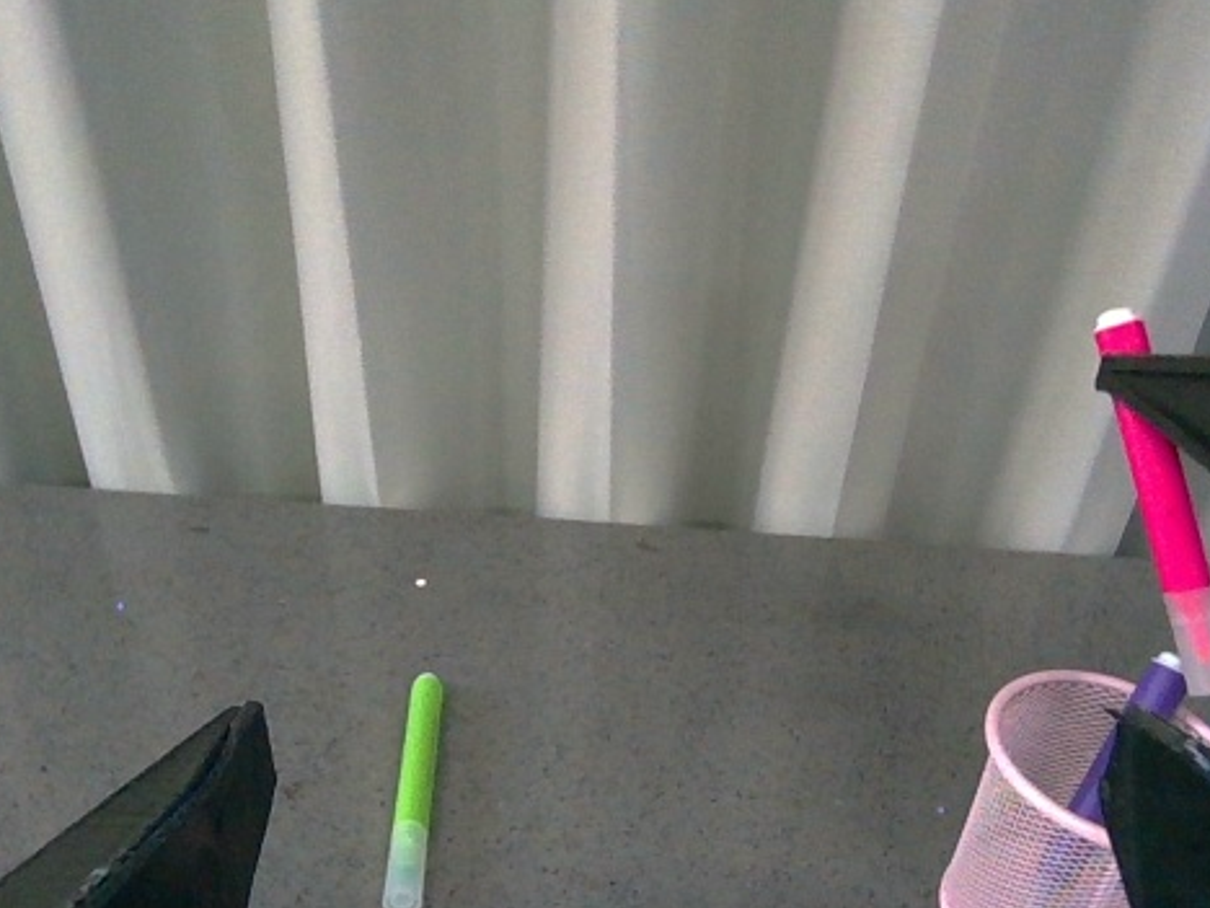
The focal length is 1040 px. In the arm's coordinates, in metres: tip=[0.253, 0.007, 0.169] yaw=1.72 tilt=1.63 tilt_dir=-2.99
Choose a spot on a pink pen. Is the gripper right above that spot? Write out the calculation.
Pink pen: at (1120, 335)
Going straight down, the gripper lands: below the image
Error right in the image ~ 0.158 m
Error up in the image ~ 0.231 m
Image right, in the arm's axes = (cos(yaw), sin(yaw)) = (cos(1.72), sin(1.72)) = (-0.149, 0.989)
Image up, in the arm's axes = (-sin(yaw), cos(yaw)) = (-0.989, -0.149)
Move = error right * image right + error up * image up = 0.158 * (-0.149, 0.989) + 0.231 * (-0.989, -0.149) = (-0.252, 0.122) m
Goal = tip + move = (0.253, 0.007) + (-0.252, 0.122) = (0.001, 0.129) m
Length of the move = sqrt((-0.252)**2 + 0.122**2) = 0.280 m
Lined up (within 0.02 m)? 0.280 >= 0.02, so no
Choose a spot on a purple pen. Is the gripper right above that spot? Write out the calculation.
Purple pen: at (1162, 686)
Going straight down, the gripper lands: below the image
Error right in the image ~ 0.207 m
Error up in the image ~ 0.230 m
Image right, in the arm's axes = (cos(yaw), sin(yaw)) = (cos(1.72), sin(1.72)) = (-0.149, 0.989)
Image up, in the arm's axes = (-sin(yaw), cos(yaw)) = (-0.989, -0.149)
Move = error right * image right + error up * image up = 0.207 * (-0.149, 0.989) + 0.230 * (-0.989, -0.149) = (-0.258, 0.170) m
Goal = tip + move = (0.253, 0.007) + (-0.258, 0.170) = (-0.005, 0.177) m
Length of the move = sqrt((-0.258)**2 + 0.170**2) = 0.309 m
Lined up (within 0.02 m)? 0.309 >= 0.02, so no
